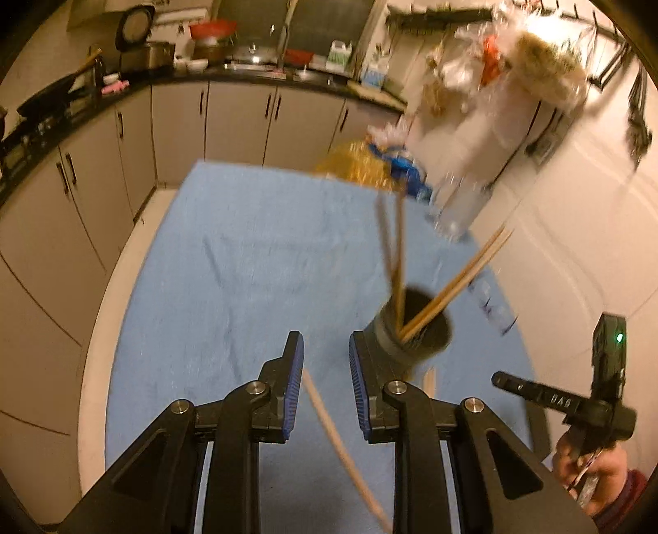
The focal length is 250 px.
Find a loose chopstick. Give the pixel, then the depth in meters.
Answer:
(333, 431), 0.232 meters

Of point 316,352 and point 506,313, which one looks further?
point 506,313

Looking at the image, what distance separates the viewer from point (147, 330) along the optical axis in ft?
0.77

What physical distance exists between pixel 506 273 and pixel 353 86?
1331mm

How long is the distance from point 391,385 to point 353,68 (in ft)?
6.36

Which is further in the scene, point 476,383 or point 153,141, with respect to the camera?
point 153,141

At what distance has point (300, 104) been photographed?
1.11m

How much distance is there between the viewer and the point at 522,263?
1.796ft

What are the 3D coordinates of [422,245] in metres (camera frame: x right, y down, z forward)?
(0.195, -0.058, 0.491)

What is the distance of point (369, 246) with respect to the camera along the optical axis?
1.437 ft

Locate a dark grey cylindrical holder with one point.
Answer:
(411,341)

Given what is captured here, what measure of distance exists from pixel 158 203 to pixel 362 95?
4.475ft

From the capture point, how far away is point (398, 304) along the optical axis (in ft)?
0.75

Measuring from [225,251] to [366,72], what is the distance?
5.447 feet

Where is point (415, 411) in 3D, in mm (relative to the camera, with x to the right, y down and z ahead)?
(27, 42, 65)

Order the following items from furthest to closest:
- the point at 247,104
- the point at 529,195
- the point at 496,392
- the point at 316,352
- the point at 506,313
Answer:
the point at 247,104, the point at 529,195, the point at 506,313, the point at 496,392, the point at 316,352

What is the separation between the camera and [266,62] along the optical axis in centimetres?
122.9

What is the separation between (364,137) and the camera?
1.30 meters

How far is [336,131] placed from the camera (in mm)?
1264
